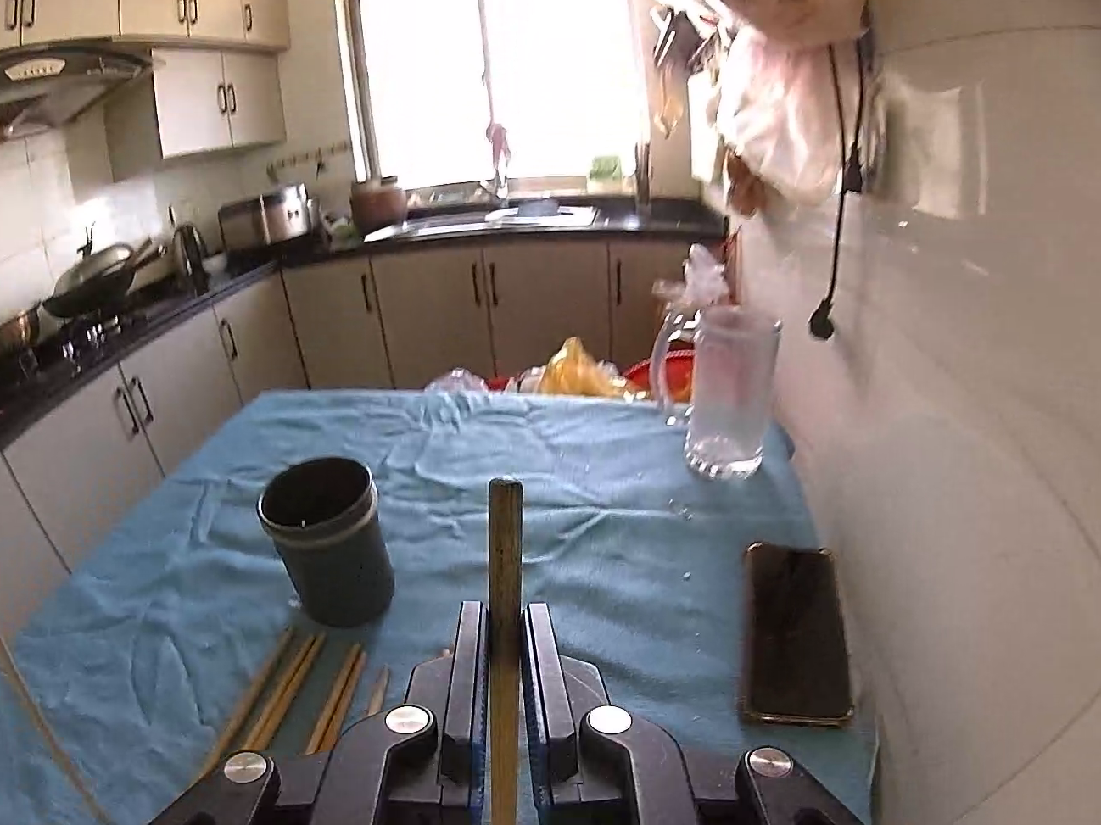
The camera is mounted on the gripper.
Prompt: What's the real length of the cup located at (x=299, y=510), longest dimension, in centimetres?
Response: 12.5 centimetres.

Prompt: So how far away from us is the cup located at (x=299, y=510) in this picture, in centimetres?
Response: 35.8 centimetres.

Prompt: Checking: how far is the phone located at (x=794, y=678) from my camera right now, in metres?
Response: 0.279 metres.

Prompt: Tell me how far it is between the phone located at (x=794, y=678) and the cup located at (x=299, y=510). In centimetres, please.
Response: 35.9 centimetres.

